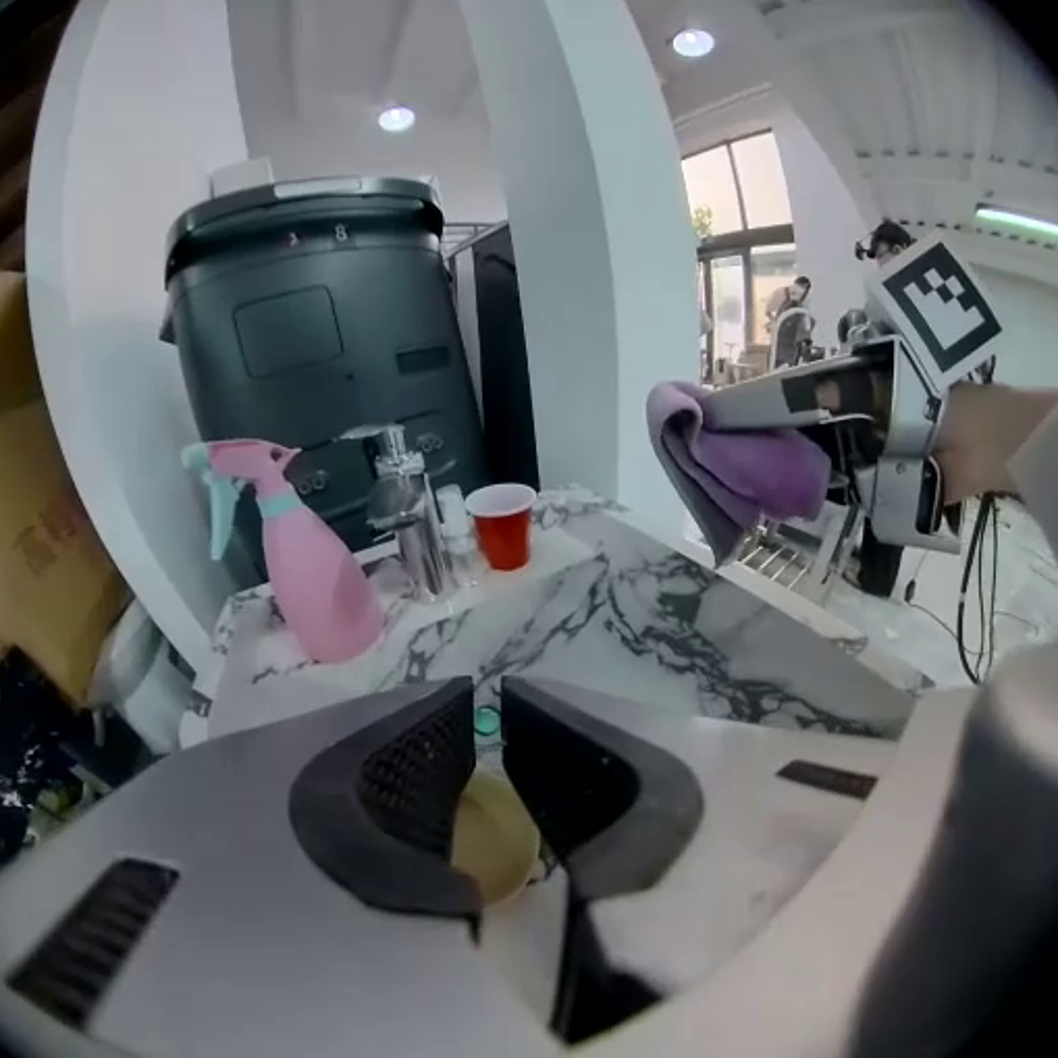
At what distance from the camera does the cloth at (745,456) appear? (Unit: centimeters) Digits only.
15.3
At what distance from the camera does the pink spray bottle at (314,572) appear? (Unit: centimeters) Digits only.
22.2
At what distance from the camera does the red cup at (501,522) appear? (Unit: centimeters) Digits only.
30.2
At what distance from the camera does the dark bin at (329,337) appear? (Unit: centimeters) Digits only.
42.7
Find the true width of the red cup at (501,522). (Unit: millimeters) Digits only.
56
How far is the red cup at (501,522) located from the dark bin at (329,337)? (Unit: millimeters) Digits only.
422
